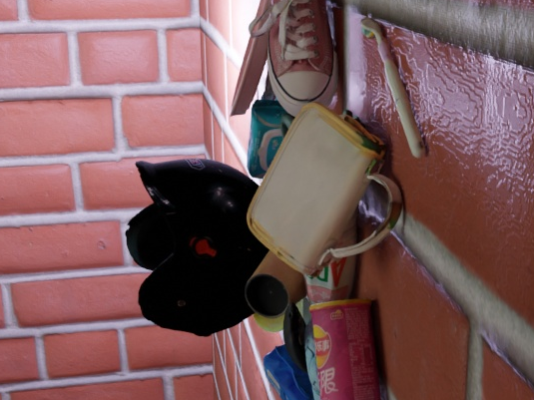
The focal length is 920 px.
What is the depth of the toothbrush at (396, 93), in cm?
87.5
